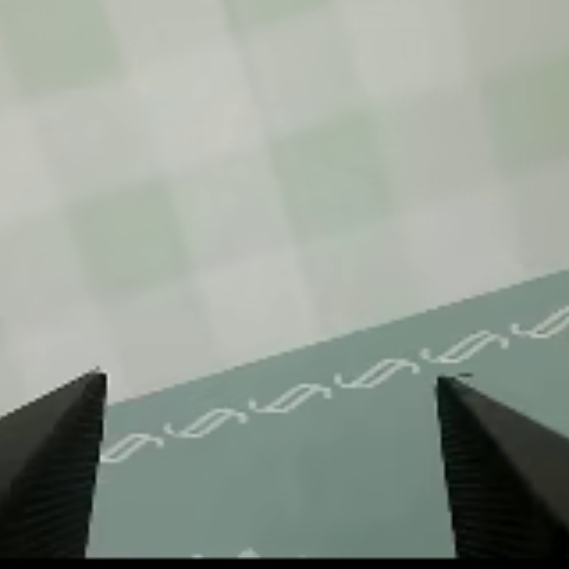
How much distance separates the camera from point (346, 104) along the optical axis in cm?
30.0

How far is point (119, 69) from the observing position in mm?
298

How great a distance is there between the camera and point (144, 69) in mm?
298

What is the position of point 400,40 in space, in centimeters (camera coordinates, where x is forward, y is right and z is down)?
(29.4, 4.0, -8.4)

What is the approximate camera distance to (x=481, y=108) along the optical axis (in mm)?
299

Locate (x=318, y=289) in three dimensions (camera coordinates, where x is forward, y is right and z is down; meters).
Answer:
(0.319, 0.013, 0.002)

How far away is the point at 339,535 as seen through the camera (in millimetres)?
343

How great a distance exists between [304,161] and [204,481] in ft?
0.434

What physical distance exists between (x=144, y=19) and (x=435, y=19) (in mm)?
100

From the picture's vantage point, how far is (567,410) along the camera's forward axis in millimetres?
327

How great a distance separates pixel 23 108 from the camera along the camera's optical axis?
303 mm

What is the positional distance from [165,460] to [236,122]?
0.443 ft

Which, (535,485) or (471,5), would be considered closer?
(535,485)

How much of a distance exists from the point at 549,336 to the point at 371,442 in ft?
0.258

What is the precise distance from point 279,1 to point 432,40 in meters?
0.054

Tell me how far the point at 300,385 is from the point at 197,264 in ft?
0.201

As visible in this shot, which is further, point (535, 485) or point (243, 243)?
point (243, 243)

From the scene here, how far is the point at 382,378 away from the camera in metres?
0.327

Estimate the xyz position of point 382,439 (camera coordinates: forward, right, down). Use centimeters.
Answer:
(33.2, 3.8, 6.0)

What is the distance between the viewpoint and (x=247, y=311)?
0.321m
